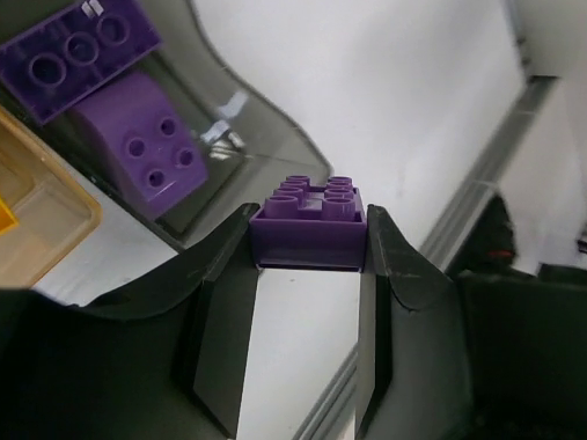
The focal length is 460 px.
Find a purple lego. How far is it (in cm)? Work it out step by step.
Location: (78, 49)
Opposite edges: (11, 91), (140, 9)
Apparent size = sqrt((140 - 11)**2 + (91 - 9)**2) = 153 px
Real size ~ 6.2 cm
Depth = focal length * real size / apparent size = 460 * 6.2 / 153 = 18.6 cm
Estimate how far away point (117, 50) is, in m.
0.196
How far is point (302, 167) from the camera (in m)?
0.310
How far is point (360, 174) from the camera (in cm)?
35.0
